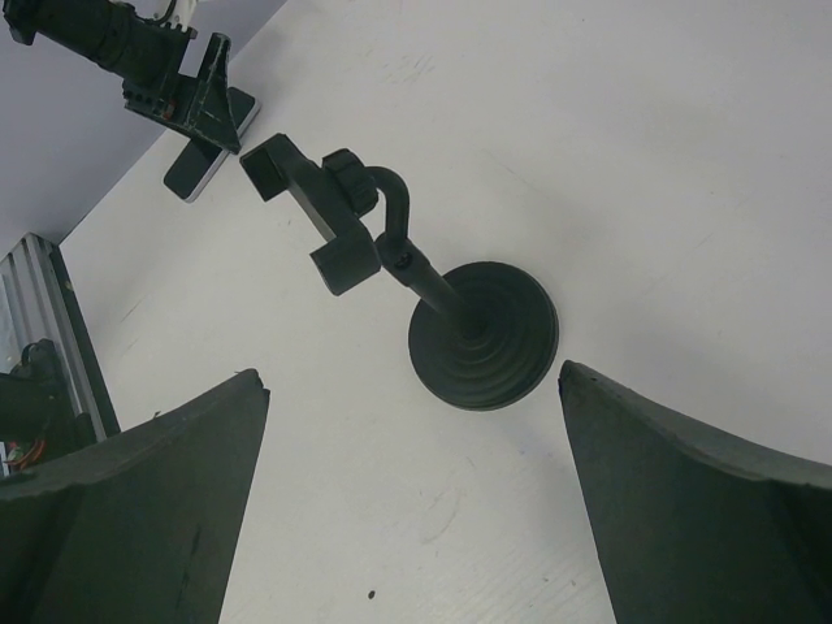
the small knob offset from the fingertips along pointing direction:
95mm
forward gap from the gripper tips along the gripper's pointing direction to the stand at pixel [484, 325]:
145mm
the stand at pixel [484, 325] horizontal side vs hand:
right
